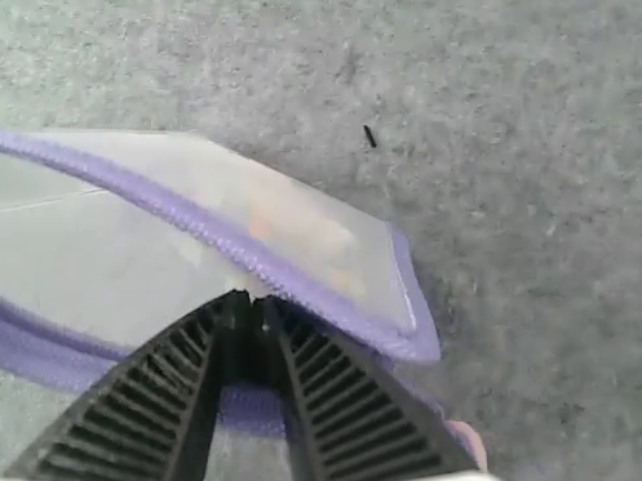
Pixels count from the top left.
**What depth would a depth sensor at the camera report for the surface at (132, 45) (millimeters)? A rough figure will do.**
399 millimetres

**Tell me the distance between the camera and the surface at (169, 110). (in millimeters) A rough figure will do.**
376 millimetres

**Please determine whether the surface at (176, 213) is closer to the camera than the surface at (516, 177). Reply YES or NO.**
YES

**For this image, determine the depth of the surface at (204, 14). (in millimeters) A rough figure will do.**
391 millimetres

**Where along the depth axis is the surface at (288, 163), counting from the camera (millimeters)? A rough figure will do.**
344 millimetres

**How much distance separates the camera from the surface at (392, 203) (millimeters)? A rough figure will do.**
322 millimetres

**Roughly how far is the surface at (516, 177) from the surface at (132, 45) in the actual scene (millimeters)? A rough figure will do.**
270 millimetres

